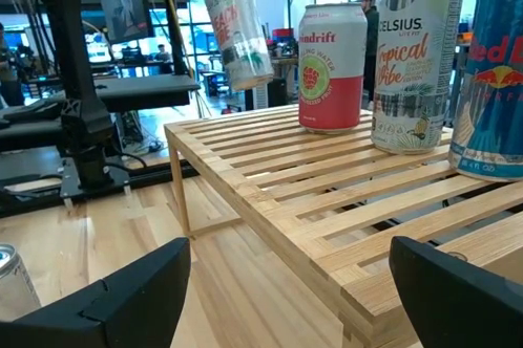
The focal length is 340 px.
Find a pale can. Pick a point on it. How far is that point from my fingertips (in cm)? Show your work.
Where the fingertips would meet: pixel (294, 248), depth ≈ 10.9 cm
Pale can: pixel (333, 25), depth ≈ 30.7 cm
Ahead = object depth - fingertip depth = 30.7 - 10.9 = 19.8 cm
Right of the fingertips ≈ 5.5 cm
Down from the fingertips ≈ -16.9 cm
Distance = √(ahead² + right² + down²) = √(19.8² + 5.5² + (-16.9)²) = 26.6 cm
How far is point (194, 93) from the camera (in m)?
1.103
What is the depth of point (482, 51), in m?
0.201
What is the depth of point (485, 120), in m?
0.211
